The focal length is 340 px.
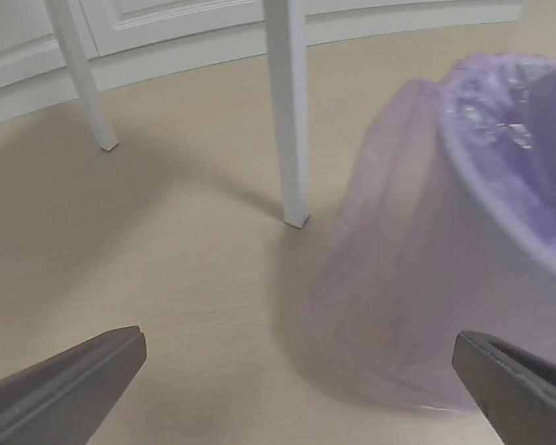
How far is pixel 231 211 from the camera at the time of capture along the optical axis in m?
0.463

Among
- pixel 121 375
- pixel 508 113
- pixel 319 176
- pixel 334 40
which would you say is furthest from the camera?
pixel 334 40

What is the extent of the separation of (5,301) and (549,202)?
0.623 m

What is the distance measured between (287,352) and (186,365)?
0.105 meters

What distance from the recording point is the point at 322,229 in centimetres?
43.2

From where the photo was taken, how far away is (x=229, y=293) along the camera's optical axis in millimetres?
388

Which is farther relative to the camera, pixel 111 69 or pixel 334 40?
pixel 334 40

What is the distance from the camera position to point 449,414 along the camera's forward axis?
28.7 centimetres

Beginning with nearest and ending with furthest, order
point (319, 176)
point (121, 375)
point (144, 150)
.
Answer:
point (121, 375) < point (319, 176) < point (144, 150)

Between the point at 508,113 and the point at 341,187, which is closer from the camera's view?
the point at 508,113

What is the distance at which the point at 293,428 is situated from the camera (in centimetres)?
29.9

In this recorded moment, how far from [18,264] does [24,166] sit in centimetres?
23.4

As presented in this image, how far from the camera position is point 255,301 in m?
0.381

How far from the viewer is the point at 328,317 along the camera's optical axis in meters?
0.363

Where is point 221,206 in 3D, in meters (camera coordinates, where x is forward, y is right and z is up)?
(0.469, -0.078, 0.021)

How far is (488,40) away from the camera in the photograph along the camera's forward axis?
28.83 inches

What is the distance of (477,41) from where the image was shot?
72.8 cm

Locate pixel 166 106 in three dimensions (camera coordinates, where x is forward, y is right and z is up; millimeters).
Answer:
(633, -222, 223)

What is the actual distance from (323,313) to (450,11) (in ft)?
2.858

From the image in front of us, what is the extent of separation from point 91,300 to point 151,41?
53.4 centimetres

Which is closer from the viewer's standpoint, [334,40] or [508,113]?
[508,113]

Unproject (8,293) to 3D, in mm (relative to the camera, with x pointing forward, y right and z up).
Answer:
(401, -367, -109)

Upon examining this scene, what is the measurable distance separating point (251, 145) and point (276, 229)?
6.86 inches
